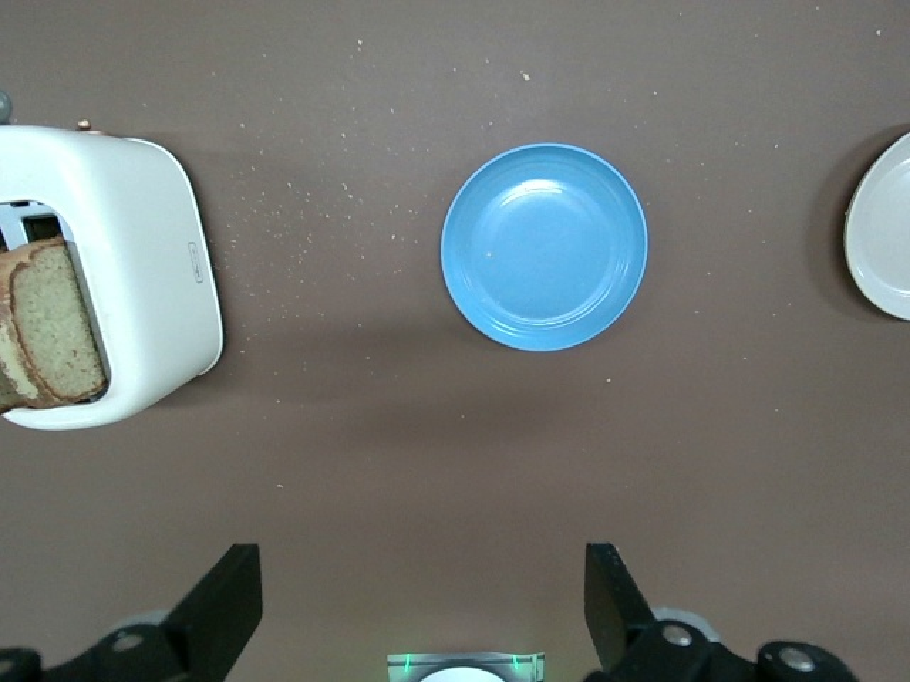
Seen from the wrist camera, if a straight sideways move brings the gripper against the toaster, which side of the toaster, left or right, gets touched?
right

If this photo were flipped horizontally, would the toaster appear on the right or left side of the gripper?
right

